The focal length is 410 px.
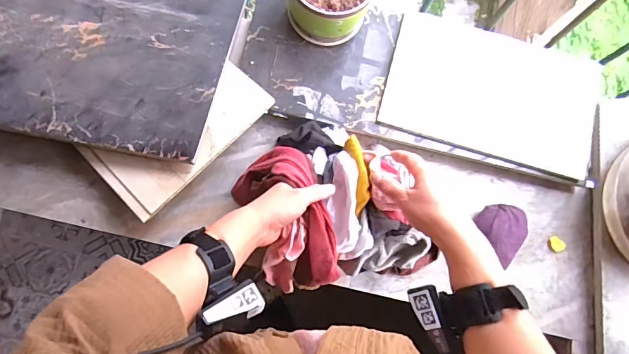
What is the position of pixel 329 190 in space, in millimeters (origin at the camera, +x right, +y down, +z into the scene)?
(19, 17, 531)

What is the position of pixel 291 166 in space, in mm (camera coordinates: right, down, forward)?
(-32, -14, 539)

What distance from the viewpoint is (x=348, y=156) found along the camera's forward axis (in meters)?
0.566

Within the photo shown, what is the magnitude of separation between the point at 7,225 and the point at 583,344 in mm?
1546

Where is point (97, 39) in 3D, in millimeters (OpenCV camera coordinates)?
(-346, -219, 640)

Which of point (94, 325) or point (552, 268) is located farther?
point (552, 268)

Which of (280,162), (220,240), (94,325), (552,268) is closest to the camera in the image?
(94,325)

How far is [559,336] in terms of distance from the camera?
2.118ft

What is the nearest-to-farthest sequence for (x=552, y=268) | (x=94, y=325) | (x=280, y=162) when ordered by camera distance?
(x=94, y=325)
(x=280, y=162)
(x=552, y=268)

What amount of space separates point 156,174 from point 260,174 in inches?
6.13

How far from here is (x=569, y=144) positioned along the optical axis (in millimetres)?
694

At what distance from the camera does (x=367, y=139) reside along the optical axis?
65.7 centimetres

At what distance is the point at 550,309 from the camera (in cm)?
64.7

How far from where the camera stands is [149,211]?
0.568m

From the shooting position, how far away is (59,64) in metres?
0.614

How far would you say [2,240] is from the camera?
126.1cm

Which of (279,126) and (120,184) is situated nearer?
(120,184)

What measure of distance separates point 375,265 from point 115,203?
1.349 ft

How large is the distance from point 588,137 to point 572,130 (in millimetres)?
25

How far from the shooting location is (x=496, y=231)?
612mm

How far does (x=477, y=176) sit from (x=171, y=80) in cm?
51.8

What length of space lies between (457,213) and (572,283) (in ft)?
0.656

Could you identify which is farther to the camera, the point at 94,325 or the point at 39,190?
the point at 39,190
